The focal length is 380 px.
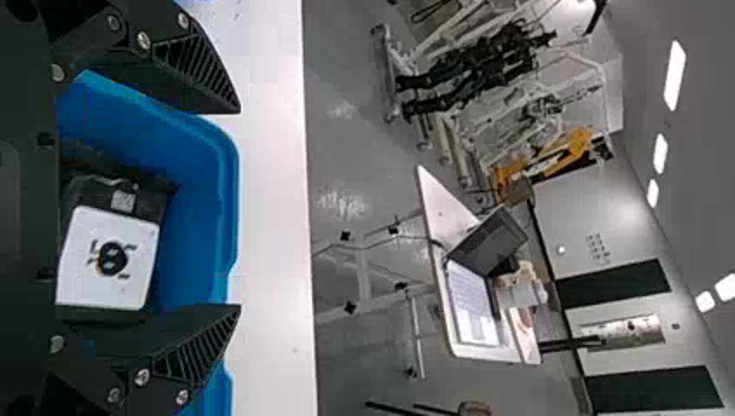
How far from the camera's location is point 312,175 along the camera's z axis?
79.98 inches

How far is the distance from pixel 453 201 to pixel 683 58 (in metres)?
4.61

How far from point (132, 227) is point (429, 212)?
37.56 inches

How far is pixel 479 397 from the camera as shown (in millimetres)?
2934

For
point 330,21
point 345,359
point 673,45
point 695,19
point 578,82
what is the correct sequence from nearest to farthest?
point 345,359, point 330,21, point 695,19, point 673,45, point 578,82

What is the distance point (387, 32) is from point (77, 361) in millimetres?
3778

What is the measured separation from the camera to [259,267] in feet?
1.40

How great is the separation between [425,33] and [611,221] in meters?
6.46

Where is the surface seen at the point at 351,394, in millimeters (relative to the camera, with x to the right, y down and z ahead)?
(-100, 842, 1676)

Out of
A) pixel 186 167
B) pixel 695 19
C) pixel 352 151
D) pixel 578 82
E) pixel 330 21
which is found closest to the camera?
pixel 186 167

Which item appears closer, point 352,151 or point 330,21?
point 352,151

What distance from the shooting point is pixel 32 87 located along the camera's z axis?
0.265 ft

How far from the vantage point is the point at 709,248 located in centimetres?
583.3

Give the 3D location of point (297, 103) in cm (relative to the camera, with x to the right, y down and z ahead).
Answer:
(-12.1, -16.5, 59.9)

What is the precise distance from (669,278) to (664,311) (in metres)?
0.70

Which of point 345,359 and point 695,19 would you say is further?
point 695,19

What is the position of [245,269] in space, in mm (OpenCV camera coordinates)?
(-139, 69, 409)

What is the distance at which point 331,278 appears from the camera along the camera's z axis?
1.86m

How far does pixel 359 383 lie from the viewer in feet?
5.74

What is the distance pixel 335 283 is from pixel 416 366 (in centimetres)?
73.9

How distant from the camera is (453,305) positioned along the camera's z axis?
104.9 cm

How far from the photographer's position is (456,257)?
114.2 centimetres
